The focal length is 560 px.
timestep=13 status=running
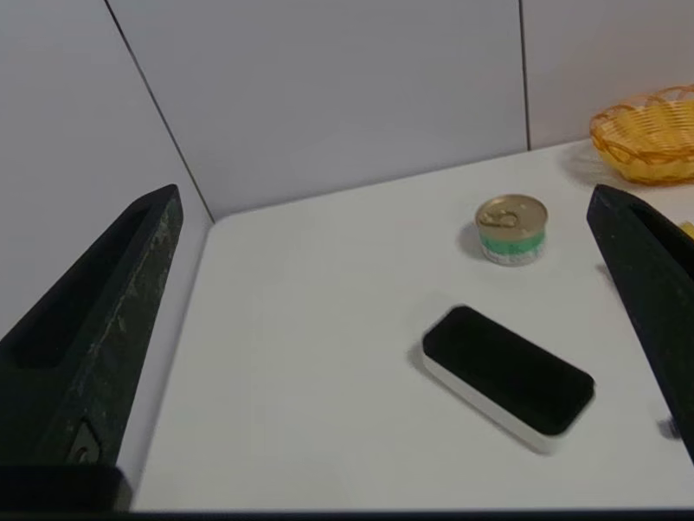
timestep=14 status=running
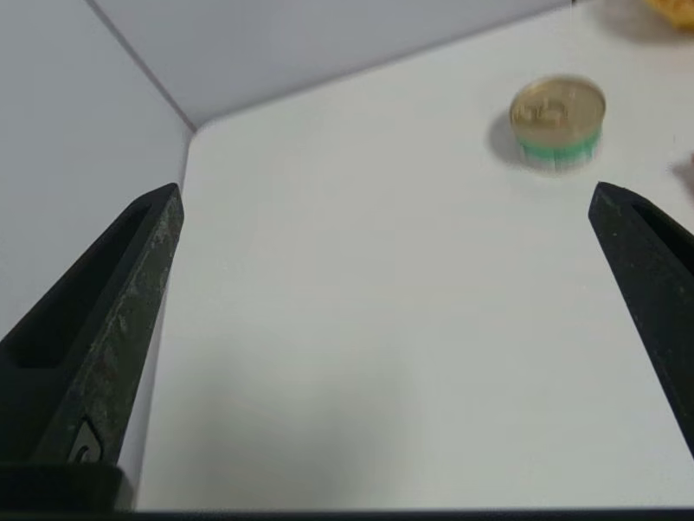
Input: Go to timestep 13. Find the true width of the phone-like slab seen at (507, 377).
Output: 6.3 centimetres
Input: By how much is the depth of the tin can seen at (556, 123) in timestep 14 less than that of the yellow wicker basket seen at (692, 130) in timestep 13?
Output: 16.2 centimetres
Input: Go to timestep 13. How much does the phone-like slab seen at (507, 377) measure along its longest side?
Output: 12.2 centimetres
